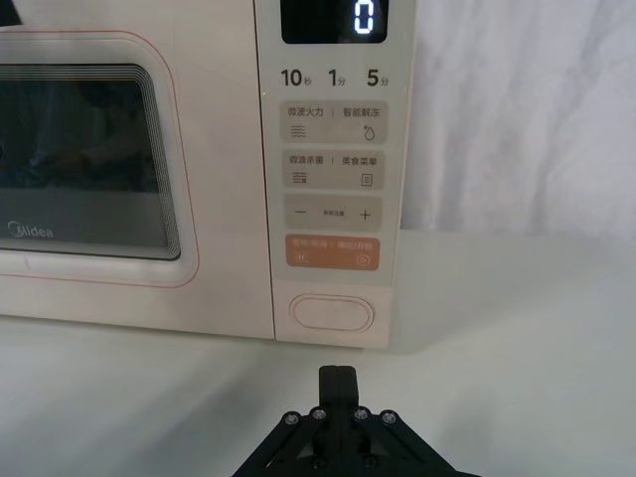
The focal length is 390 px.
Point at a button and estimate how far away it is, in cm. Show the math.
Position in the image: (331, 313)
Edge pixels: (290, 309), (372, 315)
Apparent size = sqrt((372 - 290)^2 + (315 - 309)^2) = 82 px
Physical size ≈ 5.6 cm
Depth = focal length * physical size / apparent size = 390 * 5.6 / 82 = 26.6 cm
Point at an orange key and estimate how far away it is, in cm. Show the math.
Position in the image: (331, 251)
Edge pixels: (286, 250), (380, 254)
Apparent size = sqrt((380 - 286)^2 + (254 - 250)^2) = 94 px
Physical size ≈ 5.9 cm
Depth = focal length * physical size / apparent size = 390 * 5.9 / 94 = 24.5 cm
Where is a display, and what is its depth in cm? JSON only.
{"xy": [333, 18], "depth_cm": 18.9}
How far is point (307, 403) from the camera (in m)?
0.25
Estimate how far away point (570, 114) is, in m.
0.48
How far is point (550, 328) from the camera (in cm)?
31.6
